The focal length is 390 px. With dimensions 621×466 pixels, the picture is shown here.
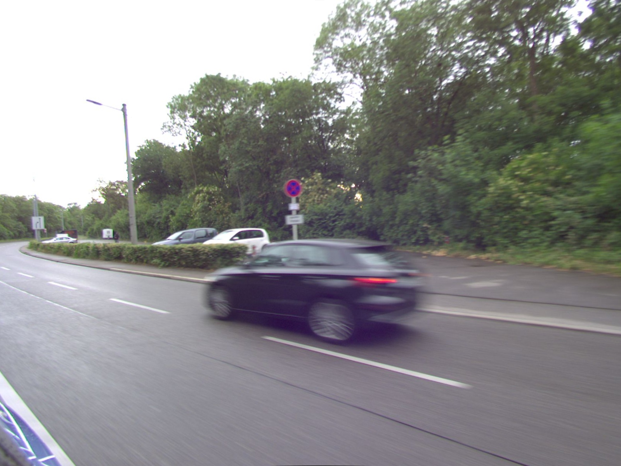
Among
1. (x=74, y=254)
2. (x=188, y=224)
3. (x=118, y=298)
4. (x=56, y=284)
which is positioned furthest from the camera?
(x=188, y=224)

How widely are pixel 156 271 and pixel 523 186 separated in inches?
605

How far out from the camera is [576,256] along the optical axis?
11929 millimetres

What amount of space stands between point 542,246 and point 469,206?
13.3 ft

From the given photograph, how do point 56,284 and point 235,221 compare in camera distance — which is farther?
point 235,221

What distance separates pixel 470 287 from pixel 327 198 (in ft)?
82.1

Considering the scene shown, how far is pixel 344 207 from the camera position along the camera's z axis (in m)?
29.2

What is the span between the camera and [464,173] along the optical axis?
16.3 m

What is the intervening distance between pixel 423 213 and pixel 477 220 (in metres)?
3.30

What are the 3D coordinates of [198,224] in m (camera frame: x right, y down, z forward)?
(-11.96, -0.87, 41.60)

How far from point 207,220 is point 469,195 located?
28.8m

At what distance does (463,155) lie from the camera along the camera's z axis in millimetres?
17096

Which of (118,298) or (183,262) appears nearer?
(118,298)

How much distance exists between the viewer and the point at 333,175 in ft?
120

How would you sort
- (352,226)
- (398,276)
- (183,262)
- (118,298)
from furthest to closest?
(352,226)
(183,262)
(118,298)
(398,276)

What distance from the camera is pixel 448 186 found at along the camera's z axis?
55.2 ft

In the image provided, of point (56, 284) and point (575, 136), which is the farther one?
point (575, 136)

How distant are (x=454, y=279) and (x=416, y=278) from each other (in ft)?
1.48

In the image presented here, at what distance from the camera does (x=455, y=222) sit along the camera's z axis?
18.2 meters

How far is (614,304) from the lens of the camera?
273 inches

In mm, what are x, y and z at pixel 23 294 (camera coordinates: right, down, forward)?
(-7913, 1658, 10956)

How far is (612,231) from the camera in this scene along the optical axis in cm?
1193

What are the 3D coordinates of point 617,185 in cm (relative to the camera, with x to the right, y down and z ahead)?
(885, -132, 1090)
